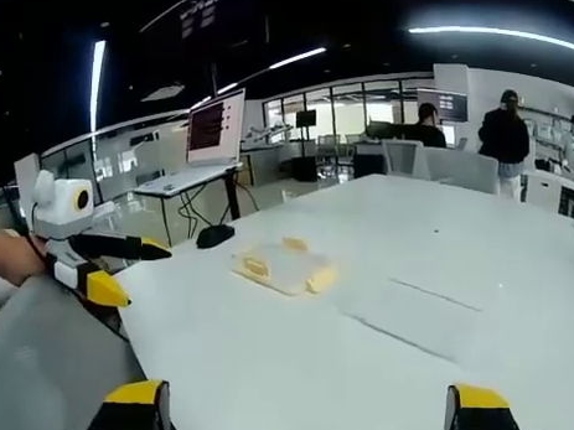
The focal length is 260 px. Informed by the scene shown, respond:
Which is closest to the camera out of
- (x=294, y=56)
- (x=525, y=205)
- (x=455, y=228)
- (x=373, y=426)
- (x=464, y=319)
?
(x=373, y=426)

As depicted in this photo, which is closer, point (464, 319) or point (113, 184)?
point (464, 319)

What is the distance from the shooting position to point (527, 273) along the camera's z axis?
1.028 ft

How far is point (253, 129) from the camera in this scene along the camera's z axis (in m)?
5.40

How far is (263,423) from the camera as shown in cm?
17.5

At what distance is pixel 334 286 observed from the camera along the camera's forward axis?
1.227ft

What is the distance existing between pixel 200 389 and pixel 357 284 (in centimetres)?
26.4

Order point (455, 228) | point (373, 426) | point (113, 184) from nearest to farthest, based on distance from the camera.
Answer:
point (373, 426), point (455, 228), point (113, 184)

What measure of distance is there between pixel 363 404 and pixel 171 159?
5.81m

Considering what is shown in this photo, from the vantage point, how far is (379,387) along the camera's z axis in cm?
19.5

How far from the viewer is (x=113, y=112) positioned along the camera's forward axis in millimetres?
4452

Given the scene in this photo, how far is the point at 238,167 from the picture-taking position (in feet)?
2.50

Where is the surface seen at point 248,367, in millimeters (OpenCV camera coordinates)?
(-44, 161, 243)

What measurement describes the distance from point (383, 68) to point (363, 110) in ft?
3.70

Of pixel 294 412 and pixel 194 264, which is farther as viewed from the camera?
pixel 194 264

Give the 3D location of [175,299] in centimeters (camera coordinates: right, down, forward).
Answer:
(-18.6, 13.2, 38.7)

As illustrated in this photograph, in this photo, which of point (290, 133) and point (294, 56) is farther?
point (290, 133)

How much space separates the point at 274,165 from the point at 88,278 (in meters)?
5.09

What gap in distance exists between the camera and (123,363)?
0.835 ft

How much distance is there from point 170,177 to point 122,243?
558mm

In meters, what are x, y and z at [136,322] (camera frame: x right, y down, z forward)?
(-0.238, 0.156, 0.334)

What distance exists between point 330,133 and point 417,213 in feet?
17.57

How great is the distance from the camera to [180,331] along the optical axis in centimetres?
31.0
